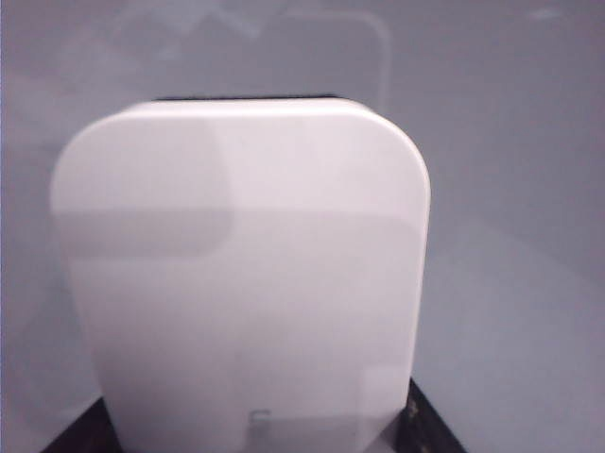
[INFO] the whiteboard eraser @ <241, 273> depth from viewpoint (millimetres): 76
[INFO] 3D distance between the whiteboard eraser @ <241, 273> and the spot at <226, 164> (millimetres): 20
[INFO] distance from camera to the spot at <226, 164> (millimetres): 69
